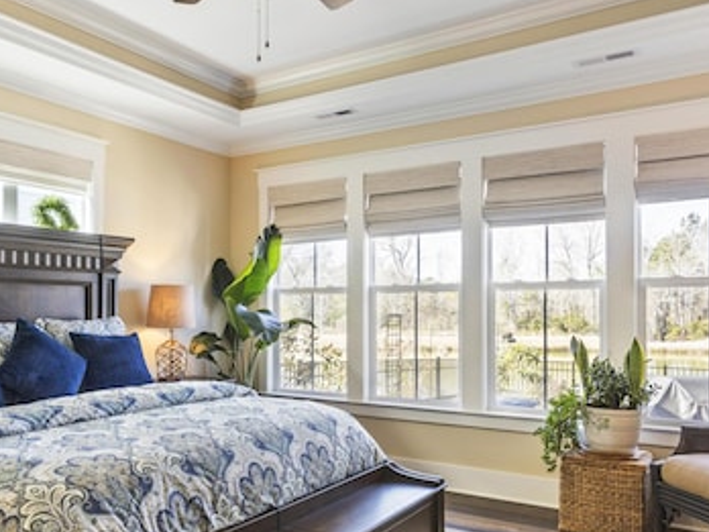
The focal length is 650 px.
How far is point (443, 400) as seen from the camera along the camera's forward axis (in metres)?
4.80

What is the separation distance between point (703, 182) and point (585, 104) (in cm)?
85

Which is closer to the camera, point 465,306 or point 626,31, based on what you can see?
point 626,31

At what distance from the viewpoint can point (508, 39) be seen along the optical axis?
14.0 ft

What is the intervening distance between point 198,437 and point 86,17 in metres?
2.85

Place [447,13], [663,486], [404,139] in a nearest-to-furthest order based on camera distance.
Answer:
1. [663,486]
2. [447,13]
3. [404,139]

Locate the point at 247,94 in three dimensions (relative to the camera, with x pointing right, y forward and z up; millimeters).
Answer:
(-864, 5198, 1334)

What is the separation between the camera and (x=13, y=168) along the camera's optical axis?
395cm

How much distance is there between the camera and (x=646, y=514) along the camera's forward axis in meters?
3.62

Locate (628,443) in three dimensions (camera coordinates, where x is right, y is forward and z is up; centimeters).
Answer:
(149, 375, -99)

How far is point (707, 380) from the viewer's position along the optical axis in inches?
160

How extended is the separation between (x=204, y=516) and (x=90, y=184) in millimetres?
3038

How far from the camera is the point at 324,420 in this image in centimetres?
305

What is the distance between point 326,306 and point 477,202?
1.47 m

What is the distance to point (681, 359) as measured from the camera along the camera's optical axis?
13.5 feet

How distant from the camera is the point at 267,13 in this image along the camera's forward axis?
13.1ft

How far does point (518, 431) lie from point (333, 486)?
197cm

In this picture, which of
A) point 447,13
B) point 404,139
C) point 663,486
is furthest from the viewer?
point 404,139

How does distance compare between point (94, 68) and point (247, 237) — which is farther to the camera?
point (247, 237)

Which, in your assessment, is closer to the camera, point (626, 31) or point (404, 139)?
point (626, 31)

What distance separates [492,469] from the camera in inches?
177

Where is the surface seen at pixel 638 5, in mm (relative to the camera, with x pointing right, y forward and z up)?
(1527, 3931, 1411)

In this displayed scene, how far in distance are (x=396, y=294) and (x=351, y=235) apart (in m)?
0.58
